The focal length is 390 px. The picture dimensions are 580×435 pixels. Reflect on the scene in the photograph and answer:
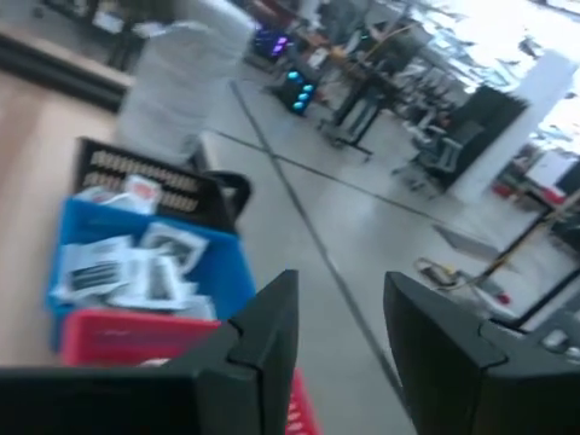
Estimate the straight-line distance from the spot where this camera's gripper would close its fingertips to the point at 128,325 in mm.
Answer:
186

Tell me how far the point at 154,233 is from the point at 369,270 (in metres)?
2.444

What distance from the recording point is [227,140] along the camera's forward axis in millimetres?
3206

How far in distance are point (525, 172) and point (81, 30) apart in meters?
5.184

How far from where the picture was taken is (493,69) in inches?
195.63

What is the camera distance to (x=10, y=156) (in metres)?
0.393

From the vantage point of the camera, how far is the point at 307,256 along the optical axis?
236.8 cm

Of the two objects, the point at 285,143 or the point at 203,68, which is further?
the point at 285,143

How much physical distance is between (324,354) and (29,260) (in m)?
1.604

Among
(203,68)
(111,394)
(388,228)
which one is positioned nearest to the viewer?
(111,394)

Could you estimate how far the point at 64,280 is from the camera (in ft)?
0.906

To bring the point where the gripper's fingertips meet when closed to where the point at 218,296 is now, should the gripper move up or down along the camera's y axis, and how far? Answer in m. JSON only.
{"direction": "down", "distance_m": 0.054}

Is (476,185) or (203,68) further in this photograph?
(476,185)

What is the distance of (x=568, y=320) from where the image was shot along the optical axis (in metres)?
2.266

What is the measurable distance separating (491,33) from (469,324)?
5934mm

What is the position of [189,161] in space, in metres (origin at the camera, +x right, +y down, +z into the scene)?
(-0.145, -0.081, 0.571)

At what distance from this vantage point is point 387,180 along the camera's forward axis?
4795mm

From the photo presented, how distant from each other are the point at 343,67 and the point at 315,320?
12.800 feet

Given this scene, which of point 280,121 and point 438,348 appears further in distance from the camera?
point 280,121

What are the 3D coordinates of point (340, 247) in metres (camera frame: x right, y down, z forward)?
(0.351, 0.205, 2.707)

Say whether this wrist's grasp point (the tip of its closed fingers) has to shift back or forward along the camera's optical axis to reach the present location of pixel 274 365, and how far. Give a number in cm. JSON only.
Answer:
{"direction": "back", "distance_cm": 3.9}

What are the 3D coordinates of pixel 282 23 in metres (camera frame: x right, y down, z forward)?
(-0.097, -2.541, 5.127)

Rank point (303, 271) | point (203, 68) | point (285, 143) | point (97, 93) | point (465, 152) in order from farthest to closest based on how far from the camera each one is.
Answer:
point (465, 152) > point (285, 143) > point (303, 271) > point (97, 93) > point (203, 68)

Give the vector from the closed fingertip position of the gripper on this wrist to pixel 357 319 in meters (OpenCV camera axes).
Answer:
(0.352, 0.536, 2.003)

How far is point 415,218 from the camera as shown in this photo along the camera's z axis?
4176mm

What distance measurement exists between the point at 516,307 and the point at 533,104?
115.88 inches

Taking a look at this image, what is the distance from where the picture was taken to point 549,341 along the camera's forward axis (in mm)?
2503
